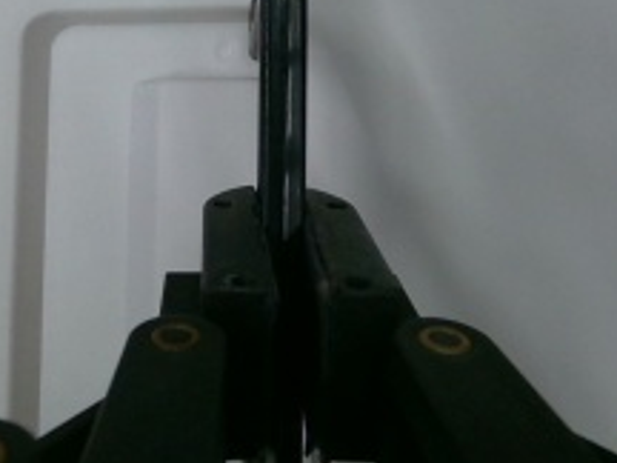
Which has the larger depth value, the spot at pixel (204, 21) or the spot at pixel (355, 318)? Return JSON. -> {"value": "spot at pixel (204, 21)"}
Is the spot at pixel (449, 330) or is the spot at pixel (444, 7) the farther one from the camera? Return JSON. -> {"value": "spot at pixel (444, 7)"}
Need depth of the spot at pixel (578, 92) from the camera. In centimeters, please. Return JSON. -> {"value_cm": 19.3}
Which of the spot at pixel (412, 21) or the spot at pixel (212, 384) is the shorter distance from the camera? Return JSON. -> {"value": "spot at pixel (212, 384)"}
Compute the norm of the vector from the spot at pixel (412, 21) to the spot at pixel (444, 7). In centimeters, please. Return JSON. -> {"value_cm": 1.0}
